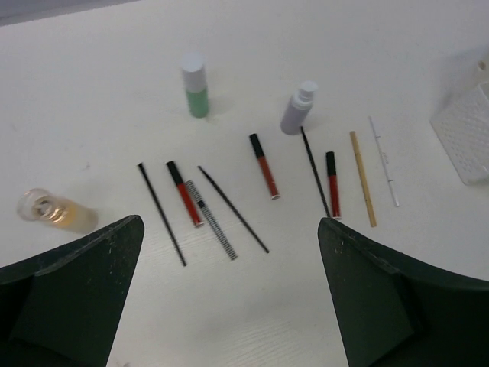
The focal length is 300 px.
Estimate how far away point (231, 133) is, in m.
0.463
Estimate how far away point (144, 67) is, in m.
0.487
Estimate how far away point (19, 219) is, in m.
0.410
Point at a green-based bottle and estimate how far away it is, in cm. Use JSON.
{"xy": [197, 88], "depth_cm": 39.3}
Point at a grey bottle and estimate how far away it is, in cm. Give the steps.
Pixel: (296, 108)
Edges: (288, 102), (308, 112)
Apparent size = sqrt((308 - 288)^2 + (112 - 102)^2) = 22 px
Actual size: about 3.0 cm
Depth = focal length * actual size / apparent size = 300 * 3.0 / 22 = 40.9 cm
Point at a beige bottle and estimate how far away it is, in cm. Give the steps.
Pixel: (59, 213)
Edges: (54, 226), (61, 197)
Apparent size = sqrt((61 - 54)^2 + (226 - 197)^2) = 30 px
Actual size: about 3.4 cm
Depth = focal length * actual size / apparent size = 300 * 3.4 / 30 = 34.0 cm
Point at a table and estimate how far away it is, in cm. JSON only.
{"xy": [428, 46], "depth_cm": 53.3}
